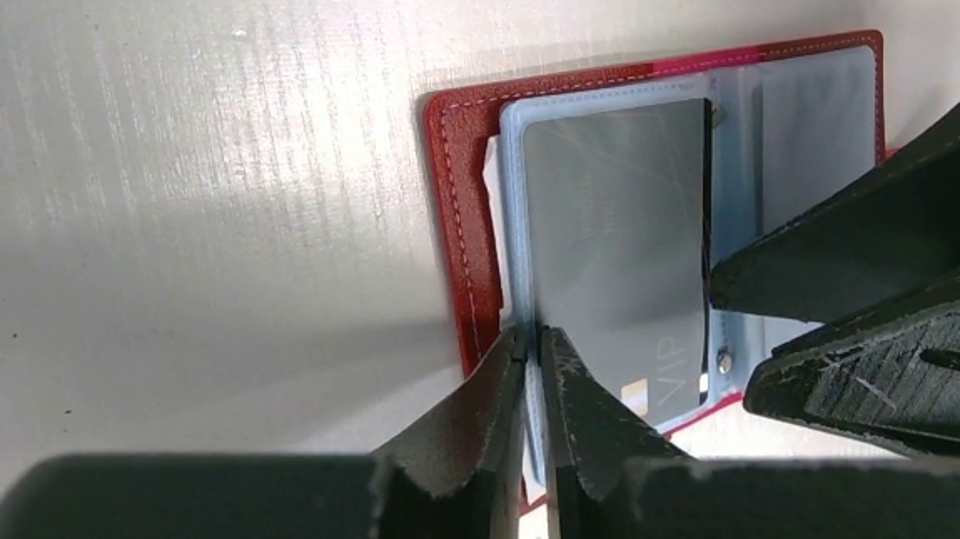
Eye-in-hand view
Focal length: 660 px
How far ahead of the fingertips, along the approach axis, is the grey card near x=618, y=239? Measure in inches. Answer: Around 0.9 in forward.
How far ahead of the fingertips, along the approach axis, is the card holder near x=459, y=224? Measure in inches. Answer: Around 0.5 in forward.
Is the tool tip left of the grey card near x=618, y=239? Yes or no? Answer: yes
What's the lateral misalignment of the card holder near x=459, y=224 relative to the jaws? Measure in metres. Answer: Around 0.015 m to the left.
